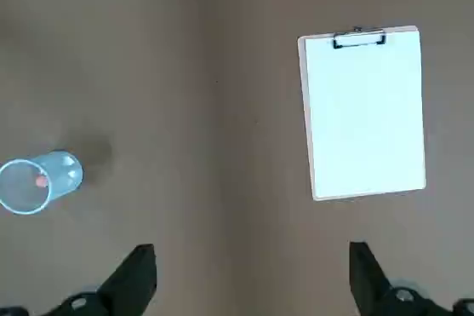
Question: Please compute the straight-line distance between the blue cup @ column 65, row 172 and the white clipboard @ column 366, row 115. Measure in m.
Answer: I'd say 0.543 m.

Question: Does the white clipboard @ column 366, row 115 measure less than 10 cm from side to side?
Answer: No.

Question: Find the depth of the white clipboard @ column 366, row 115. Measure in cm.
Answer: Close to 60.9 cm.

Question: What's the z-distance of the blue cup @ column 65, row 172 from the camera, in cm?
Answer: It's roughly 56.5 cm from the lens.

